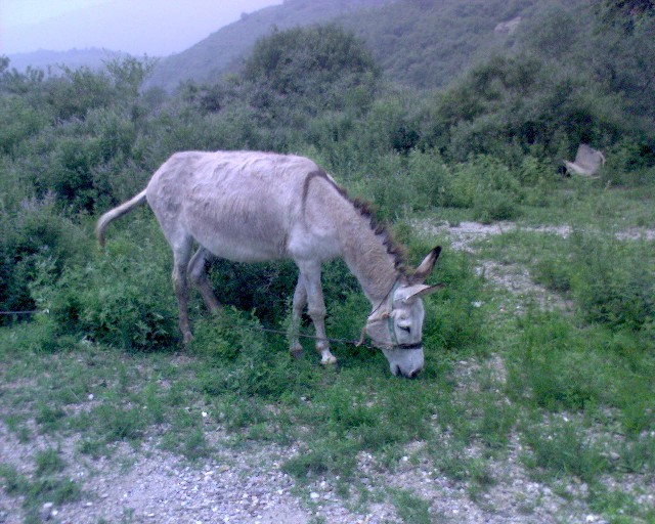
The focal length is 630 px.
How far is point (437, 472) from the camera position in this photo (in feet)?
13.1

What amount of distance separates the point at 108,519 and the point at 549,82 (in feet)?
41.9

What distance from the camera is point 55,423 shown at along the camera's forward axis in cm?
462

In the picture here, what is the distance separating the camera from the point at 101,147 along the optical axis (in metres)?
11.4

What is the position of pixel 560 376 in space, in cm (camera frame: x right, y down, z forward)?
(180, 88, 486)

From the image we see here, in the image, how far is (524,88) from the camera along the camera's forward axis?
14227 mm

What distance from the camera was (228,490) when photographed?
3.91m

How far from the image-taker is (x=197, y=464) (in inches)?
165

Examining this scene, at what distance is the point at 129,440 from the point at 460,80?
12.9 metres

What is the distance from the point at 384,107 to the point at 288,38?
865cm

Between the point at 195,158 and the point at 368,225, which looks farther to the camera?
the point at 195,158

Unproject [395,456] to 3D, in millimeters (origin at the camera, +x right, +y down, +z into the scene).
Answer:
(450, 1288, 4145)

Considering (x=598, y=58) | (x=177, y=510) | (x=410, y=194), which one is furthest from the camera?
(x=598, y=58)

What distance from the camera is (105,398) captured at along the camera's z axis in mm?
4984

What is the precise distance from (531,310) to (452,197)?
4.79 meters

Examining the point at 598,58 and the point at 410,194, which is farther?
the point at 598,58

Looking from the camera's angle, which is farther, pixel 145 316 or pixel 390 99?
pixel 390 99

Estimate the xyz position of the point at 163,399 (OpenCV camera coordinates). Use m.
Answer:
(-1.30, 1.09, 4.95)

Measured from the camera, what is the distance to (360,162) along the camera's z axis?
1254cm

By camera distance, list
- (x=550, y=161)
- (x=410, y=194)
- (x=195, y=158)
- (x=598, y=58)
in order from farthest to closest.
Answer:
(x=598, y=58) → (x=550, y=161) → (x=410, y=194) → (x=195, y=158)

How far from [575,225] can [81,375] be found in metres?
6.06

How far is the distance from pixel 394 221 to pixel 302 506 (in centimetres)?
540

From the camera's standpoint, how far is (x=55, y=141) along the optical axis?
11.6 metres
